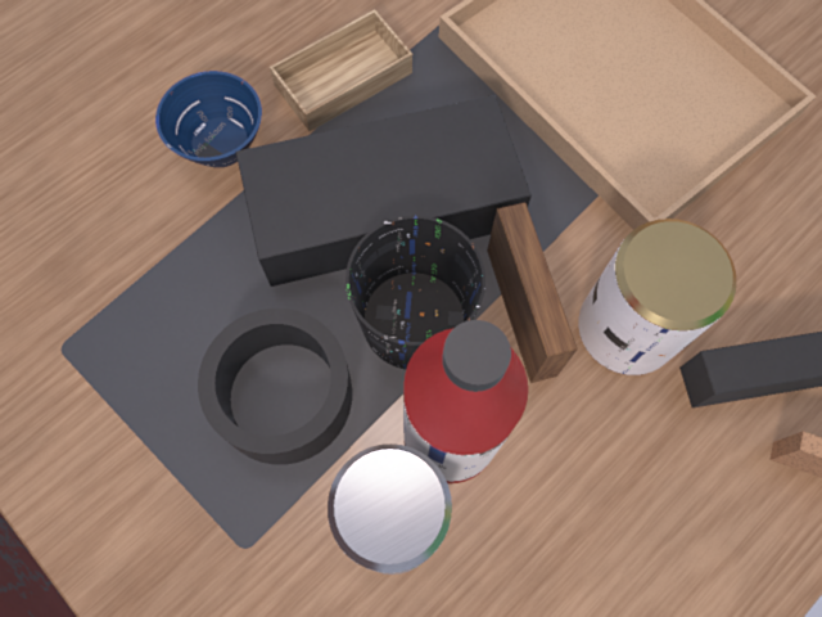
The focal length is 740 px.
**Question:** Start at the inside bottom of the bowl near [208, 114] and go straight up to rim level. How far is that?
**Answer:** 3.6 cm

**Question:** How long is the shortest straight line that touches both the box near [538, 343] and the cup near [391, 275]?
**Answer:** 2.5 cm

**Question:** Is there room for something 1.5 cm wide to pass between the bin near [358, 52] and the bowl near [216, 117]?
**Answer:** yes

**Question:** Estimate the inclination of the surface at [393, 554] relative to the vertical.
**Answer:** 90 deg

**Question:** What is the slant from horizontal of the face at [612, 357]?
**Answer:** 90 deg

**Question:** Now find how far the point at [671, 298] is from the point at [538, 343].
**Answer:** 8.8 cm

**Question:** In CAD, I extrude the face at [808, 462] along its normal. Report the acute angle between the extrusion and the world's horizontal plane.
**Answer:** 0 deg

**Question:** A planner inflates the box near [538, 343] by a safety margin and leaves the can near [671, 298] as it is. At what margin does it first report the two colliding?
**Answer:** 2.6 cm

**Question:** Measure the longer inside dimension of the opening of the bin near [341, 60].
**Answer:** 9.9 cm

